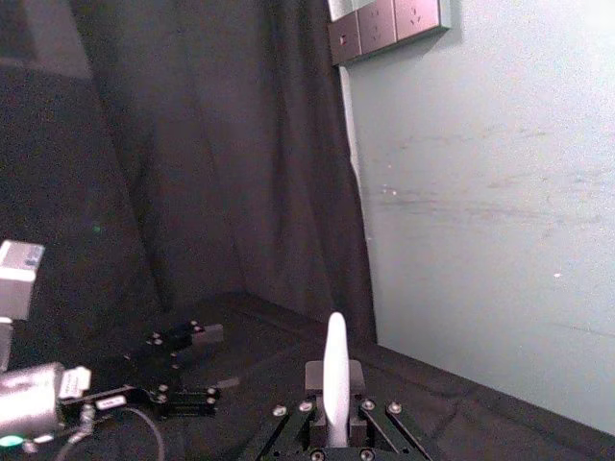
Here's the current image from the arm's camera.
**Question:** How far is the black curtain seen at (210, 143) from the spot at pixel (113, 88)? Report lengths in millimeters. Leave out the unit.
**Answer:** 207

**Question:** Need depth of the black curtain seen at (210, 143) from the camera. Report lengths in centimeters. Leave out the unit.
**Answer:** 81.9

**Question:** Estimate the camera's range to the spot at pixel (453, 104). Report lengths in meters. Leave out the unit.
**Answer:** 0.706

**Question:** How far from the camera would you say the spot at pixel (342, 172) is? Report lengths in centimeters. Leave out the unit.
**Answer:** 89.2

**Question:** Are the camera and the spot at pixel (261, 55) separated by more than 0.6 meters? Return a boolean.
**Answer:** true

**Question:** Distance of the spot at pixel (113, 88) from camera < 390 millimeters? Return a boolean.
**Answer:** false

